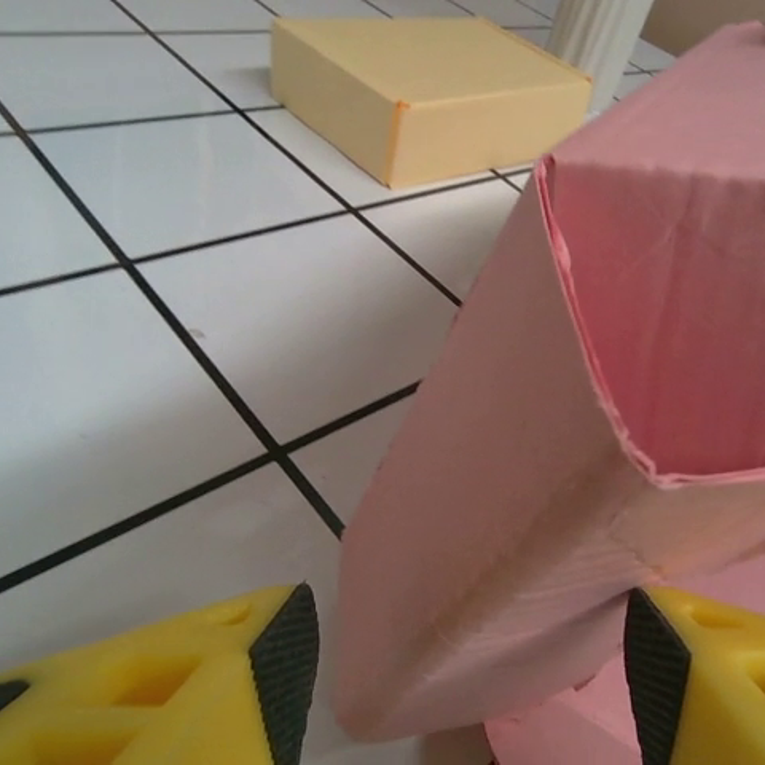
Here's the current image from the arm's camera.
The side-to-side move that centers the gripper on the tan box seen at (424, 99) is 2cm left.
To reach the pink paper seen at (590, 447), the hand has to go right.
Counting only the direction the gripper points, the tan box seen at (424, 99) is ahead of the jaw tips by 25cm.
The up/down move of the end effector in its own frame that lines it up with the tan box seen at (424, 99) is 6cm up.
